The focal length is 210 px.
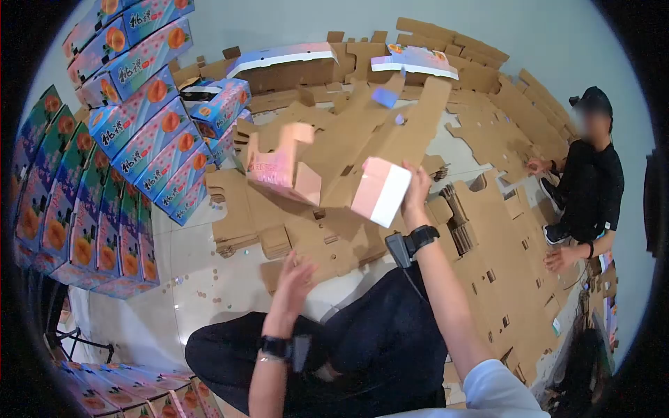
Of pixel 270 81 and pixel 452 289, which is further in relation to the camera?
pixel 270 81

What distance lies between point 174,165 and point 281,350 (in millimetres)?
549

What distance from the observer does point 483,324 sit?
17.07 inches

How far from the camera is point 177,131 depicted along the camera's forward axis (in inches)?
17.25

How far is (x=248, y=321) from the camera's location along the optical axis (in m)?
0.438

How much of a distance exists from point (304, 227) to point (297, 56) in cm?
70.1

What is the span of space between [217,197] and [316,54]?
700mm

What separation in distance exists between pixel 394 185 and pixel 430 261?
0.494 feet

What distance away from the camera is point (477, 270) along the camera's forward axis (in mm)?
515

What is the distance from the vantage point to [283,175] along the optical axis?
43.3 cm

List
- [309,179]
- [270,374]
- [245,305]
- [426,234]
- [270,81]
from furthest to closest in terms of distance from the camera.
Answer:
[270,81], [245,305], [309,179], [426,234], [270,374]

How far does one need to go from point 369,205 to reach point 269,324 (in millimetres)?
275

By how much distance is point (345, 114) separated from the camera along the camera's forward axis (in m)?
0.790

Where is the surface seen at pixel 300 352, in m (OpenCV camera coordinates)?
(-0.058, 0.247, 0.290)

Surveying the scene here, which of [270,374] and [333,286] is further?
[333,286]

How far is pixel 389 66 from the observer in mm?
893

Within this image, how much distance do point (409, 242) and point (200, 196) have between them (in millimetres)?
679

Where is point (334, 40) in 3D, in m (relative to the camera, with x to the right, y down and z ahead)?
(-0.004, -0.801, 0.817)

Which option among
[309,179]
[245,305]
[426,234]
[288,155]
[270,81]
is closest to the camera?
[426,234]

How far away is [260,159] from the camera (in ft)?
1.685

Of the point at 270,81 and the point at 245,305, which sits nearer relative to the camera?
the point at 245,305

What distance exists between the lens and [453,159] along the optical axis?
2.759ft

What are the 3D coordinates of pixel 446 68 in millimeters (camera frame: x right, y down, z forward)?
(642, -784, 922)
